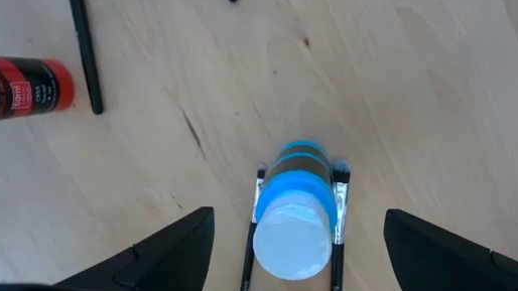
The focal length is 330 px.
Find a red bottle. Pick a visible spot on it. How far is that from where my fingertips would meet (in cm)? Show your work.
Where the fingertips would meet: pixel (298, 222), depth: about 11.0 cm
Red bottle: pixel (3, 90), depth: about 16.1 cm
Ahead = object depth - fingertip depth = 16.1 - 11.0 = 5.1 cm
Right of the fingertips: about -14.2 cm
Down from the fingertips: about -5.7 cm
Distance = sqrt(ahead^2 + right^2 + down^2) = sqrt(5.1^2 + (-14.2)^2 + (-5.7)^2) = 16.1 cm
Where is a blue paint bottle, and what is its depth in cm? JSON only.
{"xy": [293, 245], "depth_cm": 11.1}
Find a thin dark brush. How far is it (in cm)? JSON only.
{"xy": [244, 273], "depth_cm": 22.8}
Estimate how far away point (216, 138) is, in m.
0.21
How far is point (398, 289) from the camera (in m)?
0.22
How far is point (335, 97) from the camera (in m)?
0.19
